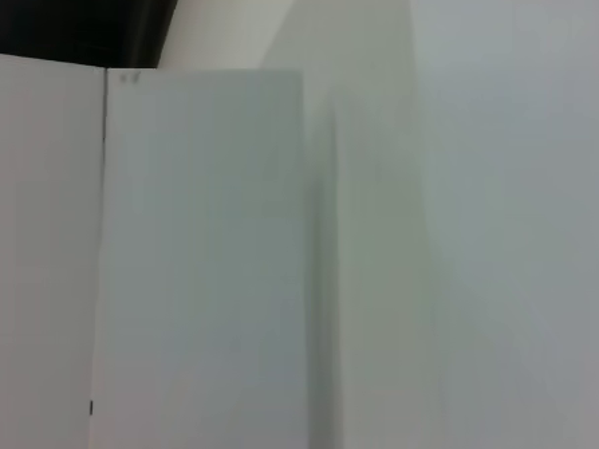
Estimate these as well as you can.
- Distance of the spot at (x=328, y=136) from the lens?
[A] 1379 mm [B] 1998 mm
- A
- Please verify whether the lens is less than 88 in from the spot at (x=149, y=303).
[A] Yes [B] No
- A
